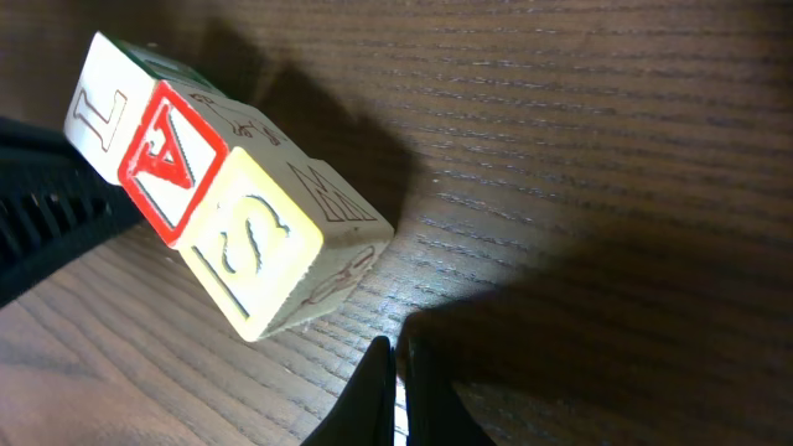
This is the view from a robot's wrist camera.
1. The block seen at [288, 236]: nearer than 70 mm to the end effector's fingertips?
yes
